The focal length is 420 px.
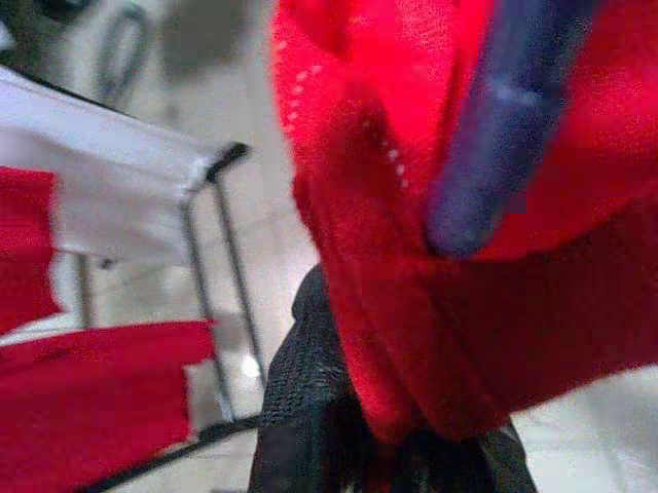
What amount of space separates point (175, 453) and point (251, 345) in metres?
0.258

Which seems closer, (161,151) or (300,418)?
(300,418)

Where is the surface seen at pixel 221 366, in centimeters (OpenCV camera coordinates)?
(-26.9, 28.0, 99.0)

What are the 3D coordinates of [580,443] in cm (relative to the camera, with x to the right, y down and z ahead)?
(37.7, 29.8, 63.7)

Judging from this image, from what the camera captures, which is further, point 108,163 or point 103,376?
point 108,163

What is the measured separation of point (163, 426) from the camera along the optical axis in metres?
0.814

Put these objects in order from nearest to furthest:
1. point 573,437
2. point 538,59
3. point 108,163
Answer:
point 538,59
point 573,437
point 108,163

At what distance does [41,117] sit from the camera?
742mm

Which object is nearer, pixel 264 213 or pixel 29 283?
pixel 29 283

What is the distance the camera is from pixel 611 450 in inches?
24.34

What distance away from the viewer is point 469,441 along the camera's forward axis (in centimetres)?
5.4

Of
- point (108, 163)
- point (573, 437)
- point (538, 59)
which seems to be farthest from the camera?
point (108, 163)

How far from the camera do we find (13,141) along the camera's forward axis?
0.726 meters

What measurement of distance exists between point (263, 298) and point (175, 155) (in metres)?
0.386

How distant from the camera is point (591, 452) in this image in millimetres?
630

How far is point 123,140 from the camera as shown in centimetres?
85.8

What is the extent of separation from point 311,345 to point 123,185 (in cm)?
96.0

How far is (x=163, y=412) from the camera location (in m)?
0.815

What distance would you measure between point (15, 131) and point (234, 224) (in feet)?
1.459

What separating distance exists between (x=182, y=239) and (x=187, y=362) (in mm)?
356

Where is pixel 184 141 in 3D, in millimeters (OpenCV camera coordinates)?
(-347, -249, 957)

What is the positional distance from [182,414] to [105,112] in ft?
2.055

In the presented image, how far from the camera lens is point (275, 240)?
3.061 feet
